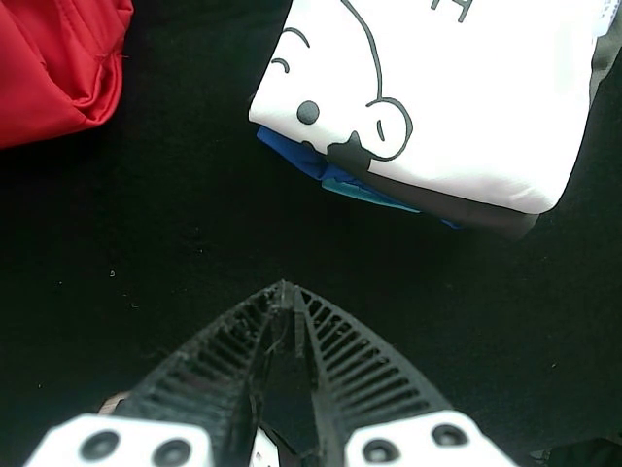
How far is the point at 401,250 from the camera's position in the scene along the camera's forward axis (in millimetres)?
287

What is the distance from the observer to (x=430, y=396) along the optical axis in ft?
0.287

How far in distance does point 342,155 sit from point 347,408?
0.140 m

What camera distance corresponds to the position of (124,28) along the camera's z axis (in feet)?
0.759

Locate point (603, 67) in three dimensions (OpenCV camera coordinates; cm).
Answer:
(14.2, -7.7, 21.1)

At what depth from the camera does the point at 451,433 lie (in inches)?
3.00

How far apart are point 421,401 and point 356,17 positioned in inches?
6.65

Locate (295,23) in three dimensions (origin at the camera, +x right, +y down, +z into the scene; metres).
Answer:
(-0.005, -0.090, 0.197)

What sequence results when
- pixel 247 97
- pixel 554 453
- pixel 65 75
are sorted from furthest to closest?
1. pixel 554 453
2. pixel 247 97
3. pixel 65 75

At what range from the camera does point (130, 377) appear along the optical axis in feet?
0.886

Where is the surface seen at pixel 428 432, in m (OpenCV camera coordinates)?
(0.021, 0.035, 0.075)

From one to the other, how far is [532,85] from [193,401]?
0.195 m

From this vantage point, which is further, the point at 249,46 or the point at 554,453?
the point at 554,453

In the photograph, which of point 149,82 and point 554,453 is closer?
point 149,82

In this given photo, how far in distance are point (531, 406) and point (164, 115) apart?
0.313 m

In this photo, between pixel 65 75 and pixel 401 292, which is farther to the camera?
pixel 401 292

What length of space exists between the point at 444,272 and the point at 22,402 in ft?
0.897

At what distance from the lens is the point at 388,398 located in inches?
3.47

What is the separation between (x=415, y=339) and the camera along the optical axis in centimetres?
29.6

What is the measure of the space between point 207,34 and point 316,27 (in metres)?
0.088

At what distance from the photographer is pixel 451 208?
22.2 centimetres

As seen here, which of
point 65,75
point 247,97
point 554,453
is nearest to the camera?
point 65,75

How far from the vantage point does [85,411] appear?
0.883 feet
